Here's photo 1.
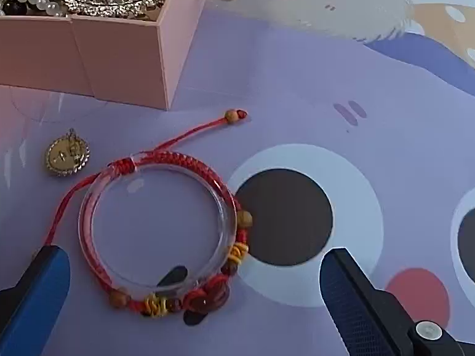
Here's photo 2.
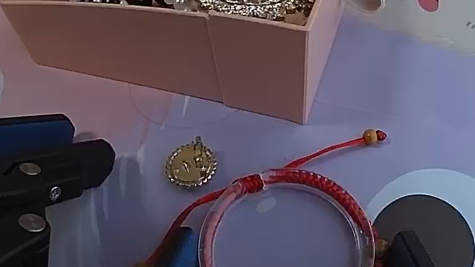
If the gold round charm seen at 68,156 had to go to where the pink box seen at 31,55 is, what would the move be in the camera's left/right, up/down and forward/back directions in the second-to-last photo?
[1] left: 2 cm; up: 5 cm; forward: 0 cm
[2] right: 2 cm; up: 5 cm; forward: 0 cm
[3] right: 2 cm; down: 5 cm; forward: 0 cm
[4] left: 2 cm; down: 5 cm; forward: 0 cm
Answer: 1
